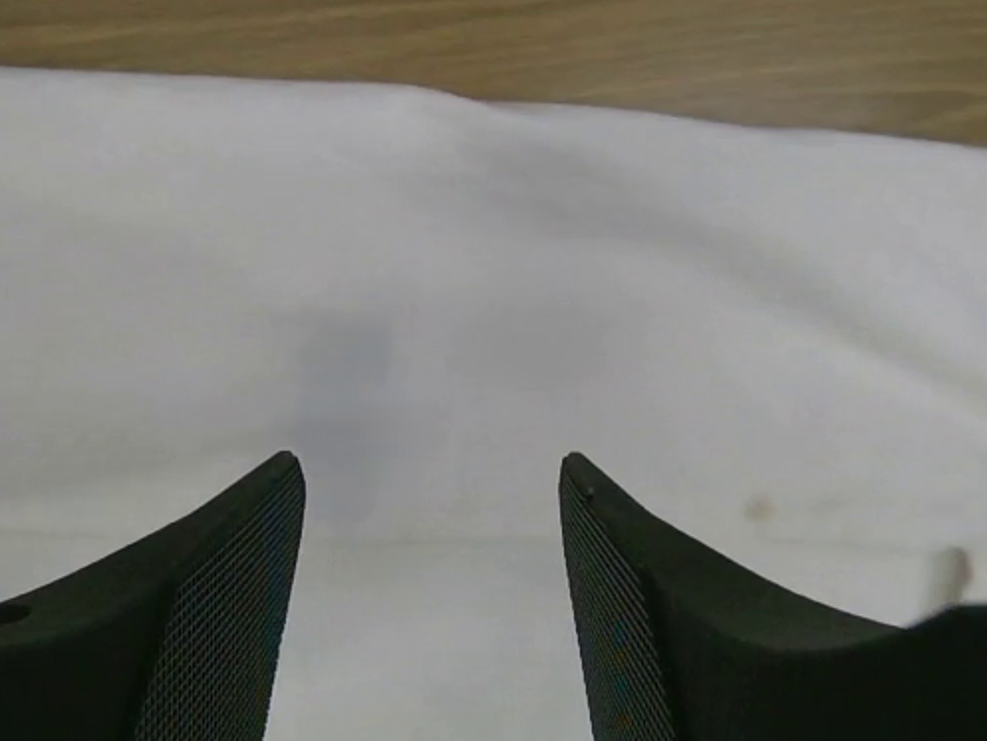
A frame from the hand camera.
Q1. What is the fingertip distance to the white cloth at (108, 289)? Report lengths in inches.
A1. ~4.6in

